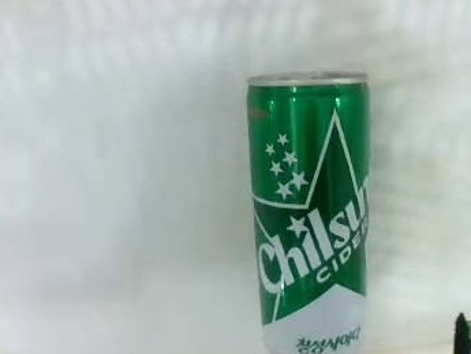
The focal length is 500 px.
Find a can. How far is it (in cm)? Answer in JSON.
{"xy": [307, 118], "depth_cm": 18.6}
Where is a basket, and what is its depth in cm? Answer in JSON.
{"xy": [59, 52], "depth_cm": 21.7}
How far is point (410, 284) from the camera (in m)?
0.268
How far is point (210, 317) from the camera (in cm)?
27.2
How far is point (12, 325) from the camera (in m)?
0.271
